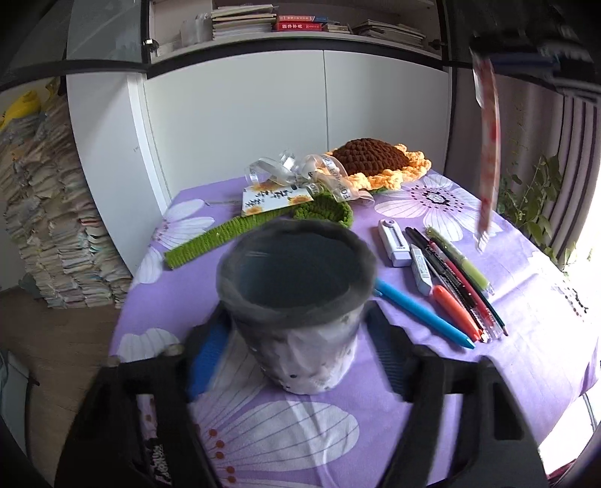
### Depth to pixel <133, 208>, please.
It's about 55 cm away.

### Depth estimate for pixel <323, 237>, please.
12 cm, roughly.

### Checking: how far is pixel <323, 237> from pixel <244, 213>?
It comes to 18 cm.

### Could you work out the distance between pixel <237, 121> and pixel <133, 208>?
approx 40 cm

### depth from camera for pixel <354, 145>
It's 33 cm away.

